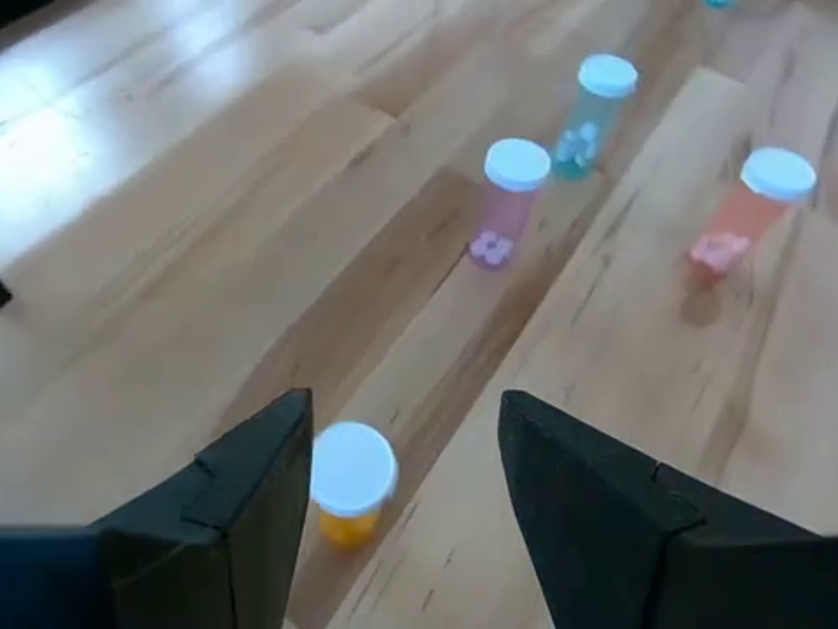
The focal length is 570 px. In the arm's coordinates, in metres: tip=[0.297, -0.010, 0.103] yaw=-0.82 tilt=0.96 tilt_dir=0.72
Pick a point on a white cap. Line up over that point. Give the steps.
White cap: pixel (351, 460)
Going straight down, the gripper lands at: (382, 559)
Gap right in the image ≈ -0.013 m
Gap up in the image ≈ 0.014 m
Image right, in the arm's axes = (cos(yaw), sin(yaw)) = (cos(-0.82), sin(-0.82)) = (0.682, -0.731)
Image up, in the arm's axes = (-sin(yaw), cos(yaw)) = (0.731, 0.682)
Move = gap right × image right + gap up × image up = -0.013 × (0.682, -0.731) + 0.014 × (0.731, 0.682) = (0.001, 0.019) m
Target = tip + move = (0.297, -0.010) + (0.001, 0.019) = (0.298, 0.009) m
Distance to move = √(0.001² + 0.019²) = 0.019 m
Already lined up (within 0.02 m)? 0.019 < 0.02, so yes
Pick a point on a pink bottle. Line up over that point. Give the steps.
Pink bottle: pixel (519, 163)
Going straight down, the gripper lands at: (382, 559)
Gap right in the image ≈ 0.055 m
Gap up in the image ≈ 0.140 m
Image right, in the arm's axes = (cos(yaw), sin(yaw)) = (cos(-0.82), sin(-0.82)) = (0.682, -0.731)
Image up, in the arm's axes = (-sin(yaw), cos(yaw)) = (0.731, 0.682)
Move = gap right × image right + gap up × image up = 0.055 × (0.682, -0.731) + 0.140 × (0.731, 0.682) = (0.140, 0.055) m
Target = tip + move = (0.297, -0.010) + (0.140, 0.055) = (0.437, 0.045) m
Distance to move = √(0.140² + 0.055²) = 0.150 m
Already lined up (within 0.02 m)? 0.150 ≥ 0.02, so no
